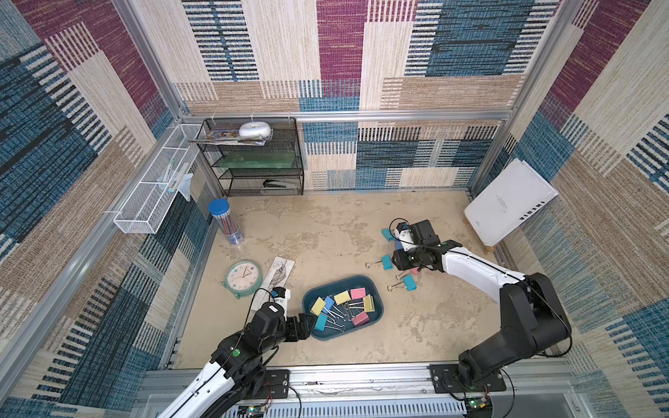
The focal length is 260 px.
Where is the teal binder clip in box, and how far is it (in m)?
(322, 319), 0.845 m
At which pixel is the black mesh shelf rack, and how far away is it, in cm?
(261, 156), 108.6 cm
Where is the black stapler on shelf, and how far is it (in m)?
(268, 183), 1.117 m
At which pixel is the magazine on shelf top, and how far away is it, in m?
(258, 135), 0.807 m
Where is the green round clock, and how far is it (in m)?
(244, 278), 0.936 m
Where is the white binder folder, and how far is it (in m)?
(506, 201), 0.908 m
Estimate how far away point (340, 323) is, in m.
0.854
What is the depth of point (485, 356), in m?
0.600
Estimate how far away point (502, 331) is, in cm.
49.6
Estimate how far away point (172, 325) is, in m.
0.904
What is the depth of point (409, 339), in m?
0.828
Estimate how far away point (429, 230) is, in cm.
73.6
